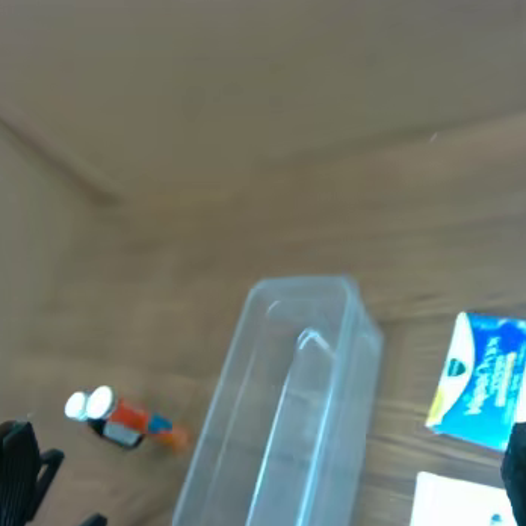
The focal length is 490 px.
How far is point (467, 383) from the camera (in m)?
0.43
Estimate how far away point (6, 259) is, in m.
1.00
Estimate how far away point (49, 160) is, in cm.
103.7
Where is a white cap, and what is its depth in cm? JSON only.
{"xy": [99, 407], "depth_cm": 53.1}
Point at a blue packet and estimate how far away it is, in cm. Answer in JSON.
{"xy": [485, 399], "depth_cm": 41.1}
